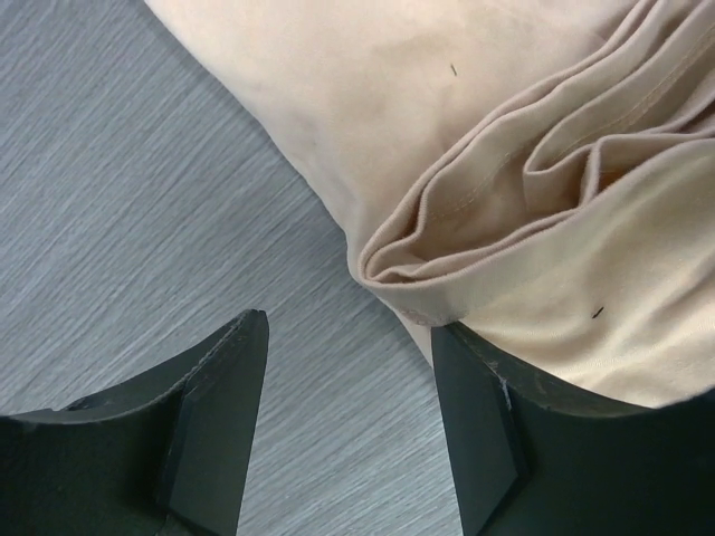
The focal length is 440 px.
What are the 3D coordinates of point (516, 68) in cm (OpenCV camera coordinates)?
(5.6, -7.2, 15.5)

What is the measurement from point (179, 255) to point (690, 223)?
206mm

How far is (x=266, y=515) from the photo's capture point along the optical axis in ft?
0.70

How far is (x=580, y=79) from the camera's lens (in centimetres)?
14.7

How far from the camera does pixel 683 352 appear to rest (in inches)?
6.22

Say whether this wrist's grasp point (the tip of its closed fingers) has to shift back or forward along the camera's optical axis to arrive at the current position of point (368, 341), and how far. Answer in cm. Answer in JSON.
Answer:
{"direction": "forward", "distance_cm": 4.7}

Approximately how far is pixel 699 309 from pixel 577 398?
11.2cm

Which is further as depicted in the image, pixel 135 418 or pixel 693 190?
pixel 693 190

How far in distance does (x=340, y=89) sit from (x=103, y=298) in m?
0.16

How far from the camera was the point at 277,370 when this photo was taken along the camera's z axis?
20.5 centimetres

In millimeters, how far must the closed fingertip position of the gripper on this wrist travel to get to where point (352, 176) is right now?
53

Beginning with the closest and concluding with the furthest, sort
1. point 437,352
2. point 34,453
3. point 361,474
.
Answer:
1. point 34,453
2. point 437,352
3. point 361,474

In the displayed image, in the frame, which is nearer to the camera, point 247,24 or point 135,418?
point 135,418

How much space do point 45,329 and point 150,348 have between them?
0.06m

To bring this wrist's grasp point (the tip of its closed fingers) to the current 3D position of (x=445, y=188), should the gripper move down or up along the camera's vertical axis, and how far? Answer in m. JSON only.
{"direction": "up", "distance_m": 0.047}

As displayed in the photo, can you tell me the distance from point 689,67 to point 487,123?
0.220ft

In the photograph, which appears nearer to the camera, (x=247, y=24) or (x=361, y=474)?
(x=247, y=24)

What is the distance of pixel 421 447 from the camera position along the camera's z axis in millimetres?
198

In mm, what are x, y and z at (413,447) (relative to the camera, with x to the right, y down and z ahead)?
(25, 80, 198)

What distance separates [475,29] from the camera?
0.15 meters

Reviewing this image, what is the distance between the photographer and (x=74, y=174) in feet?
0.69

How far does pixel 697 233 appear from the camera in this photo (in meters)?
0.15

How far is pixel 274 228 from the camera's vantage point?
0.649 ft

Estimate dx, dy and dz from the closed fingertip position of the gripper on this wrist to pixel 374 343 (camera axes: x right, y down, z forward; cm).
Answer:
(1.1, 1.4, 4.7)

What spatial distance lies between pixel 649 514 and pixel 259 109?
6.40 inches

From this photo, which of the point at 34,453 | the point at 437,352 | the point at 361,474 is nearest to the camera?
the point at 34,453

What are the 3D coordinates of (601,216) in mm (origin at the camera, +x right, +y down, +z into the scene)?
(81, -18, 145)
